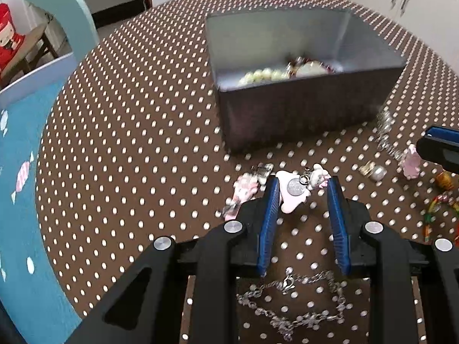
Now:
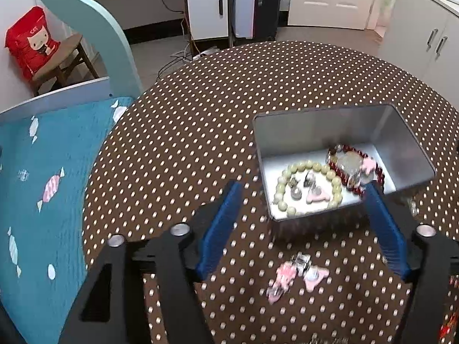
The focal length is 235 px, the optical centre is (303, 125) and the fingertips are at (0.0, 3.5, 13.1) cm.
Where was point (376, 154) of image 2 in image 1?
[339, 65]
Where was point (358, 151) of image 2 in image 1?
[319, 62]
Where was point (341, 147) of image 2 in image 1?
[301, 59]
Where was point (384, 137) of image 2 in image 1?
[345, 47]
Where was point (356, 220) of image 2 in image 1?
[323, 128]
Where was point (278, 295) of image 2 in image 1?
[236, 211]
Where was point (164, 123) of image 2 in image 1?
[124, 63]
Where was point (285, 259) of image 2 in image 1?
[243, 171]
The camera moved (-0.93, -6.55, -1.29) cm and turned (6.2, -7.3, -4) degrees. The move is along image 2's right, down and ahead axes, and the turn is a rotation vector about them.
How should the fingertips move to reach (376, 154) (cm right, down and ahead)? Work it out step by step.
Same point in image 1: (339, 65)
Lens distortion: small
With the camera's turn undone = (339, 65) rotated by (-6.2, 7.3, 4) degrees = (373, 94)
Shift in y = 94 - 154 = -60 px
Pixels from centre = 94 - 125 = -31 px
Depth = (focal length * move down - pixels from centre * move ahead) / shift = (235 * (-6.55) - (-31) * (-1.29)) / (-60) = (-1539.25 - 39.99) / (-60) = -1579.24 / (-60) = 26.3 cm
Right of the camera ≈ 8.5 cm
Down from the camera ≈ 3.4 cm
From the fingertips = (right, down, depth) - fingertips = (8.5, 3.4, 26.3) - (0.0, 3.5, 13.1) = (8.5, -0.1, 13.2) cm
Would closing now pinch that exact spot? no
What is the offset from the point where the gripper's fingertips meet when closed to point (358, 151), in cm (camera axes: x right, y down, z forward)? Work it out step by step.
Same point in image 1: (319, 62)
Lens distortion: small
With the camera's turn undone = (319, 62) rotated by (-6.2, 7.3, 4) degrees = (352, 90)
Shift in y = 90 - 151 = -61 px
Pixels from centre = 90 - 125 = -35 px
Depth = (focal length * move down - pixels from centre * move ahead) / shift = (235 * (-6.55) - (-35) * (-1.29)) / (-61) = (-1539.25 - 45.15) / (-61) = -1584.4 / (-61) = 26.0 cm
Right of the camera = (x - centre x) * depth / focal length = (358 - 303) * 26.0 / 235 = 6.1 cm
Down from the camera = (y - centre y) * depth / focal length = (151 - 125) * 26.0 / 235 = 2.9 cm
From the fingertips = (right, down, depth) - fingertips = (6.1, 2.9, 26.0) - (0.0, 3.5, 13.1) = (6.1, -0.6, 12.9) cm
Would closing now pinch that exact spot? no
